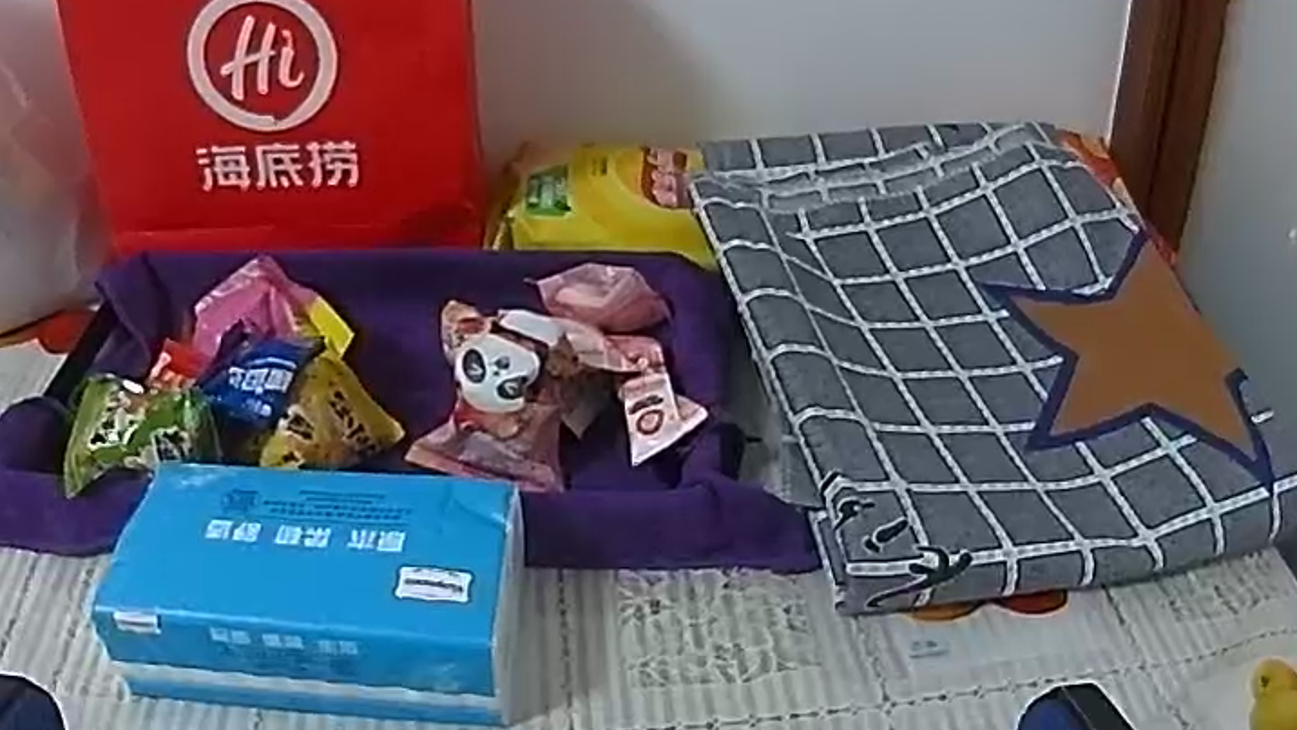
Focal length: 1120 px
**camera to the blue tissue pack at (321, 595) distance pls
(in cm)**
The camera is 39.0 cm from the blue tissue pack at (321, 595).

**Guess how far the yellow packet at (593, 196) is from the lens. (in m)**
0.661 m.

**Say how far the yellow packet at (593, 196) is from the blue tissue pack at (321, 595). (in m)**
I get 0.345 m.

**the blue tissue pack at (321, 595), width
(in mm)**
About 95 mm.

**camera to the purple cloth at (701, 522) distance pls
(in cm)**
Its depth is about 46.6 cm.

